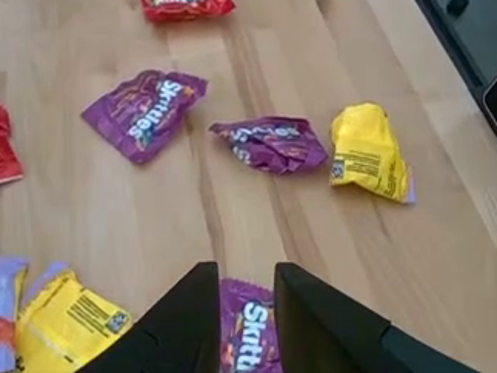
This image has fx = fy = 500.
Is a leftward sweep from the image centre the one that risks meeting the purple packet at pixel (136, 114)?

yes

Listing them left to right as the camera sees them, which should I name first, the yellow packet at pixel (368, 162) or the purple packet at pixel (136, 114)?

the purple packet

